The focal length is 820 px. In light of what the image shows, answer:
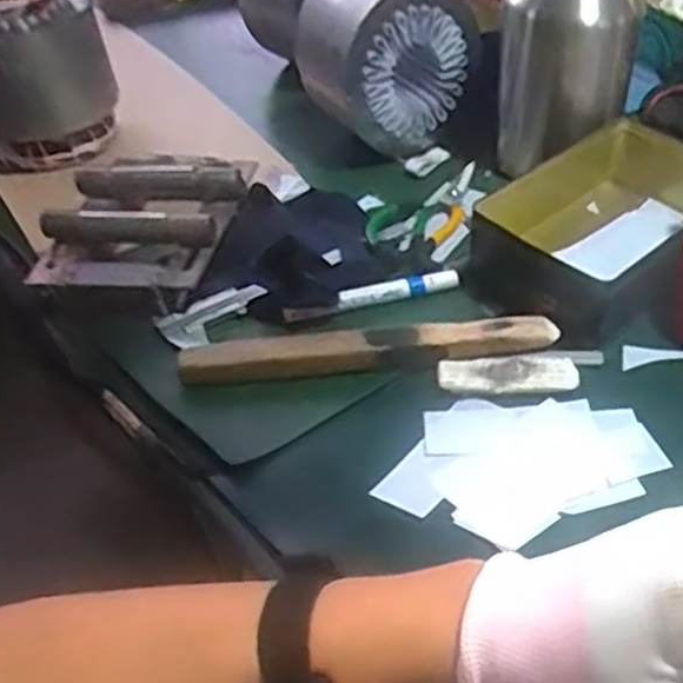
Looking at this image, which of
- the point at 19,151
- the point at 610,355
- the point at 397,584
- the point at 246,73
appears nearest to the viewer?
the point at 397,584

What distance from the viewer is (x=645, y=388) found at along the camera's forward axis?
0.619m

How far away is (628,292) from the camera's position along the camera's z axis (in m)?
0.629

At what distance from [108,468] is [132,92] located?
109.6cm

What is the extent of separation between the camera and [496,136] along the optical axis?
0.864 m

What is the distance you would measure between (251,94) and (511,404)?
635mm

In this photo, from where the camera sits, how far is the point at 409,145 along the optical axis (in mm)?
879

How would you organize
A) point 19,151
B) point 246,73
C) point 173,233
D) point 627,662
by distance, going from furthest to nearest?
1. point 246,73
2. point 19,151
3. point 173,233
4. point 627,662

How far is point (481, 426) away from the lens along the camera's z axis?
0.583 metres

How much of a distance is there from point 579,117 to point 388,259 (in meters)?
0.246

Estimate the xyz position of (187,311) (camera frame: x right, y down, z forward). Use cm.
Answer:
(-11.8, -1.9, 69.5)

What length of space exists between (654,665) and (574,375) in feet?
1.223

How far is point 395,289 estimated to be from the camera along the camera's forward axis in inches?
27.32

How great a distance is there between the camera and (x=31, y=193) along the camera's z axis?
88.6 cm

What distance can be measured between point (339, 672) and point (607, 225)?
56.0 centimetres

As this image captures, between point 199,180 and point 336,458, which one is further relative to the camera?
point 199,180

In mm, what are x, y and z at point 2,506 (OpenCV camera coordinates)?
(-736, 378, 1919)

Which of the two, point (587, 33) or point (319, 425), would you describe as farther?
point (587, 33)

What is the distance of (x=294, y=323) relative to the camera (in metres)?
0.685

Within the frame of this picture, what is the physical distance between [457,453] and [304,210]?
0.318 m

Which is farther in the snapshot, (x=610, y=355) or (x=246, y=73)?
(x=246, y=73)

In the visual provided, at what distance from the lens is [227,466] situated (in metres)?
0.574

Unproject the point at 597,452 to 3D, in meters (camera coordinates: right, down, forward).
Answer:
(0.183, 0.078, 0.562)
